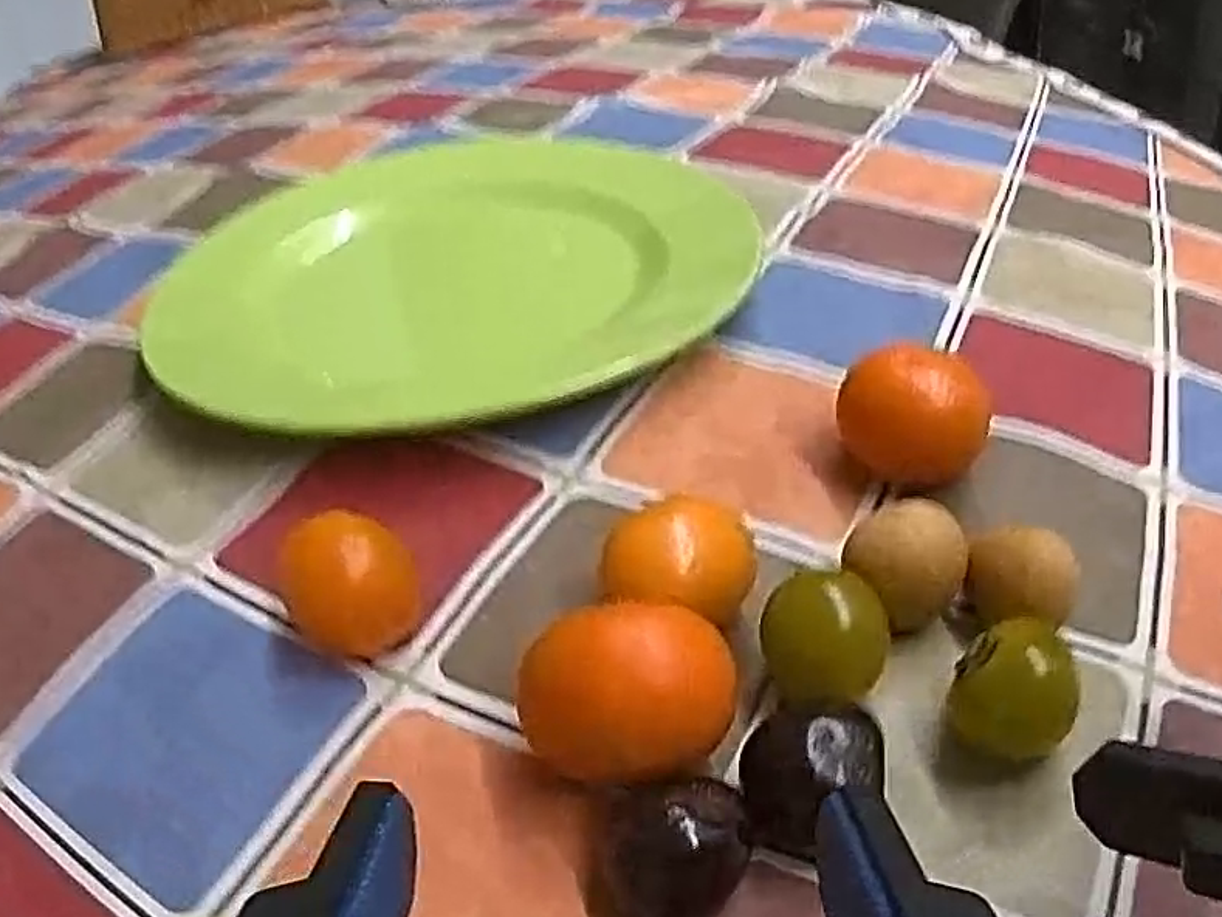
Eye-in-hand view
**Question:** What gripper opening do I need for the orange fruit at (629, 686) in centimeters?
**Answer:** 3.9 cm

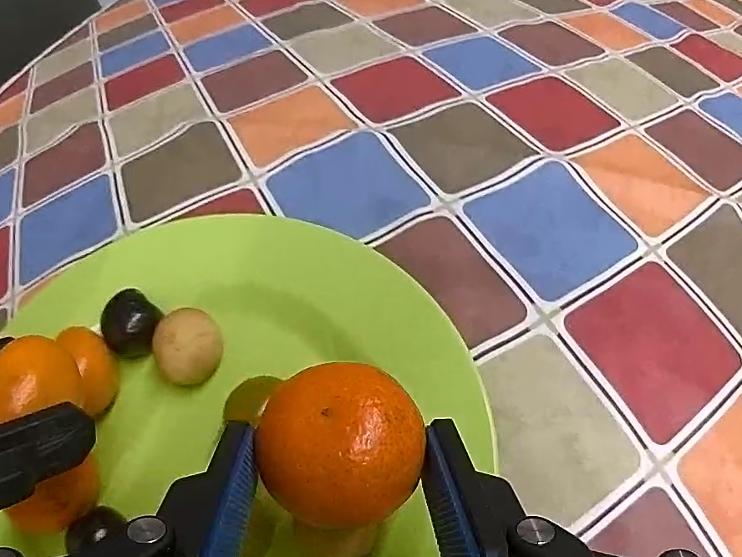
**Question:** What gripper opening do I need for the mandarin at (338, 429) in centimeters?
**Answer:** 3.8 cm

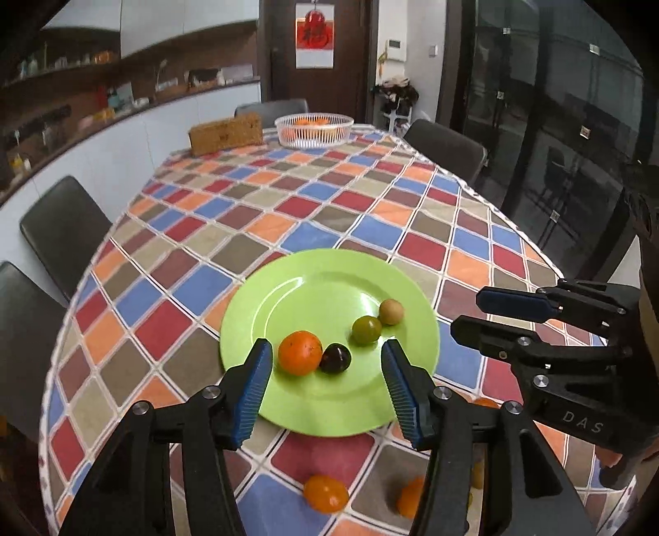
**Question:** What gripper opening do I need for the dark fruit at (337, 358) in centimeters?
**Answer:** 2.5 cm

